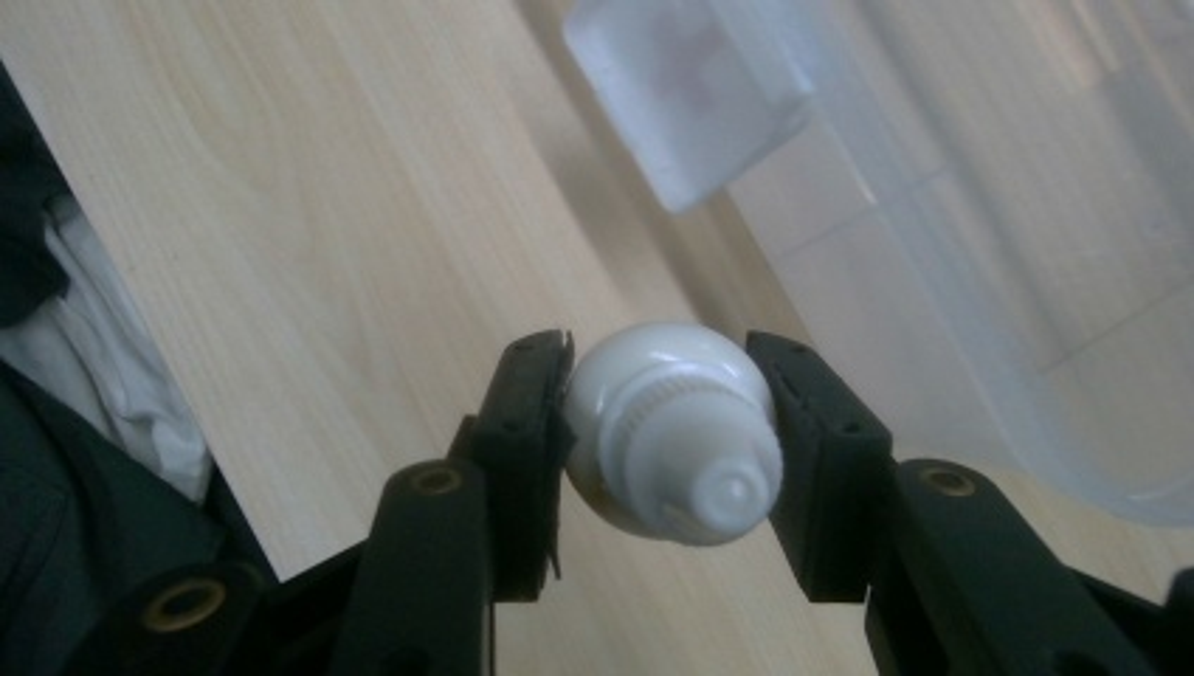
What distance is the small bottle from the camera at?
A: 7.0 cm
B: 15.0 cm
A: 7.0 cm
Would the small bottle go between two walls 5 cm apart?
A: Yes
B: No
A: Yes
